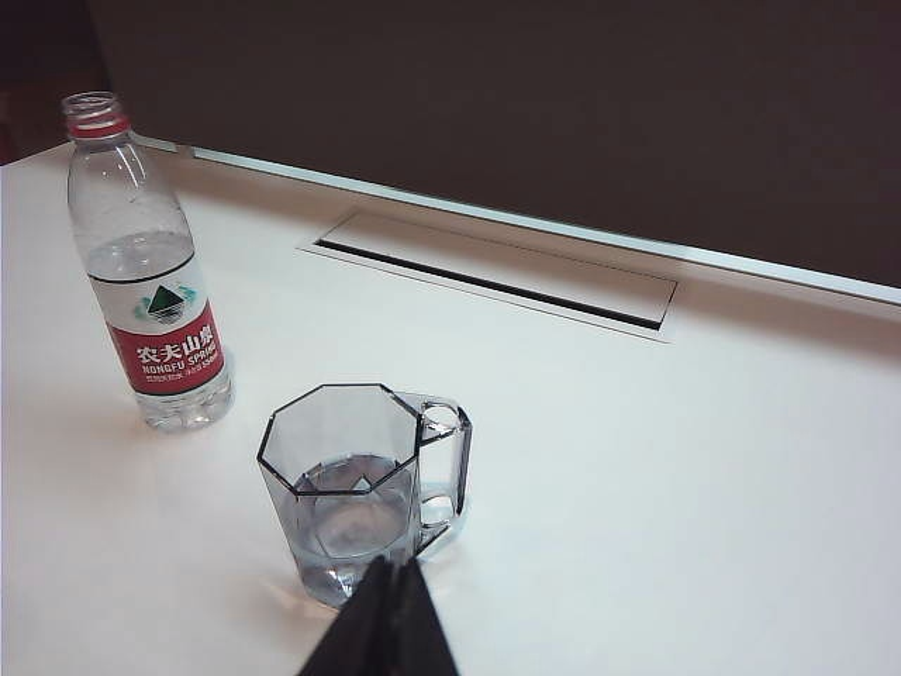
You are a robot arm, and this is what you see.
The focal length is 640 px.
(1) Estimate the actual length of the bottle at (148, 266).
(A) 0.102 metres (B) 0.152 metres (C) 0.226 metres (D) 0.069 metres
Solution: C
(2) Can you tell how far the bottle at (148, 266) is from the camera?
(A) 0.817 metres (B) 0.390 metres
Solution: B
